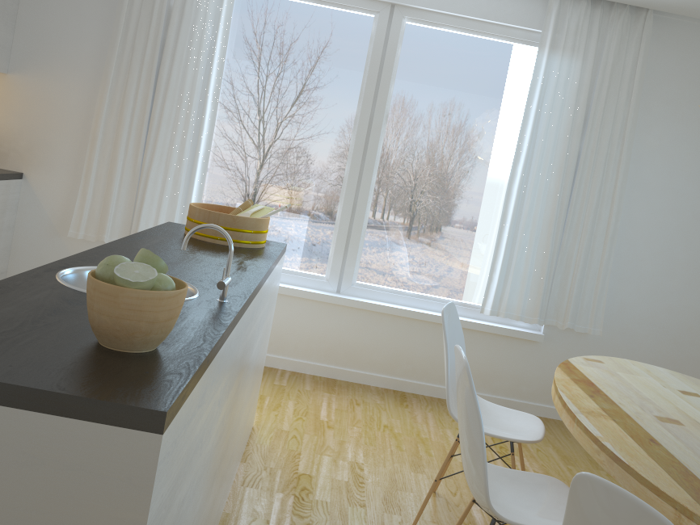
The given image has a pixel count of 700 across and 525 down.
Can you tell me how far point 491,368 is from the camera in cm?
476

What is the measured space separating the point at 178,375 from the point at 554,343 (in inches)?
147

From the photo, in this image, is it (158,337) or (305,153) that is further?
(305,153)

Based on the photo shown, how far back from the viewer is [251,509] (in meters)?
2.92

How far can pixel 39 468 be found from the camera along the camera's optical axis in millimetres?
1241

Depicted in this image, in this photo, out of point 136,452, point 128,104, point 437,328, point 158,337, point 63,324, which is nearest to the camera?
point 136,452

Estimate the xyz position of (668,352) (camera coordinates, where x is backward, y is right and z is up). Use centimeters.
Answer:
(-475, 209, -59)

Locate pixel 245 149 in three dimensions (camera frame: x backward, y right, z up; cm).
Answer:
(-464, -68, 74)

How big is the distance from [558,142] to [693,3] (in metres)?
1.11

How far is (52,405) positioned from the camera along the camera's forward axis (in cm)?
123

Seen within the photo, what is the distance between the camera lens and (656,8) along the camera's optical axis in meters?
4.30

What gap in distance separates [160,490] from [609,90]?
3.99 m

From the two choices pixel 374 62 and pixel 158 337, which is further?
pixel 374 62

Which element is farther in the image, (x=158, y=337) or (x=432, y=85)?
(x=432, y=85)

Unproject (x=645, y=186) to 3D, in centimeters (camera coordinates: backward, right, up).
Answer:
(-459, 192, 49)

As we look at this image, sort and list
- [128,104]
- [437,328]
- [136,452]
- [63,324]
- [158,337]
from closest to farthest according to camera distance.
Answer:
[136,452] < [158,337] < [63,324] < [128,104] < [437,328]

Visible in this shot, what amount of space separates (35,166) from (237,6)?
1.65 m

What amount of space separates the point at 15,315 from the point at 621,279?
156 inches

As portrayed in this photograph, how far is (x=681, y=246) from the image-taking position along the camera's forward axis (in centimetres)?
465

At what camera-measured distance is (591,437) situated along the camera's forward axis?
2288 millimetres

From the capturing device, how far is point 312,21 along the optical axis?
452 cm

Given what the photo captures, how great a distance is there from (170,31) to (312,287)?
6.09ft

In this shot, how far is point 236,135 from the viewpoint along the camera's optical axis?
4.63m
